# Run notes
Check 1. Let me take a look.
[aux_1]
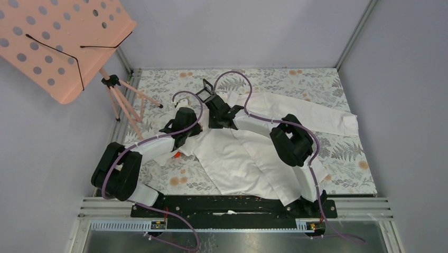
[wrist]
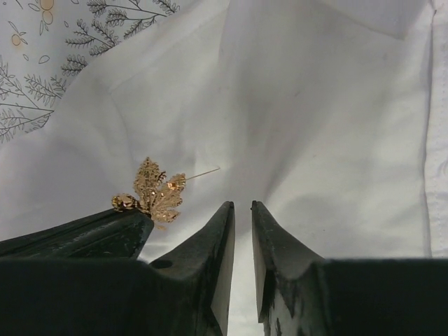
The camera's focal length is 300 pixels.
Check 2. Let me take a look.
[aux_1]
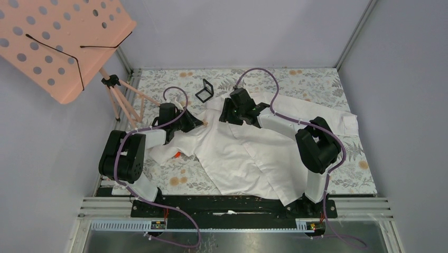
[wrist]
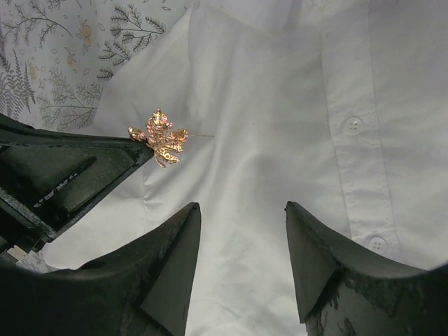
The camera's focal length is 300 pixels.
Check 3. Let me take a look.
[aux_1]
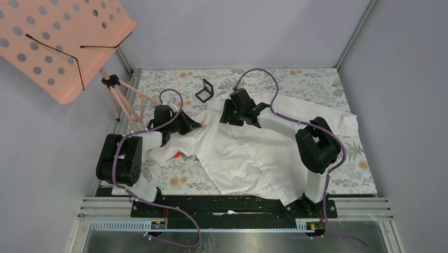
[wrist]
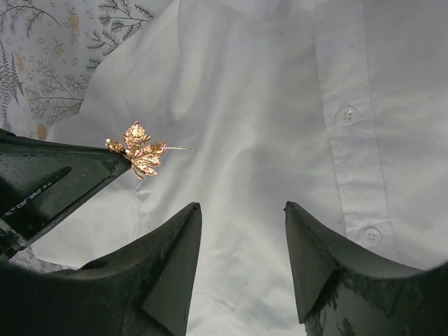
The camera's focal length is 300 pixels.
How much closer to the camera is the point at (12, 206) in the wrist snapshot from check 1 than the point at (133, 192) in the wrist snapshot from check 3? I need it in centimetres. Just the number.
5.4
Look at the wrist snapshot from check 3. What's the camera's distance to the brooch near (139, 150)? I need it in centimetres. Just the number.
21.8
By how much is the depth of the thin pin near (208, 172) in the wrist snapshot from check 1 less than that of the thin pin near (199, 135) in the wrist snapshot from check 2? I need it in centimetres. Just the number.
6.2
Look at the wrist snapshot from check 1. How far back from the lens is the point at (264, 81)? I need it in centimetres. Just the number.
16.7
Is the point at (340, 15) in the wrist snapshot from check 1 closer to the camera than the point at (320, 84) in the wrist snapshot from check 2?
yes
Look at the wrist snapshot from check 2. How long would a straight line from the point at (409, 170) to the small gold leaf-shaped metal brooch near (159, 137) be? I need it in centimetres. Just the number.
16.3
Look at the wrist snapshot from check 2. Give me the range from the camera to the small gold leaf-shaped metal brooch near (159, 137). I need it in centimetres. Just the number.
21.7
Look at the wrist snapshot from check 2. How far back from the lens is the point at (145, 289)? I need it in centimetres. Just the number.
7.0
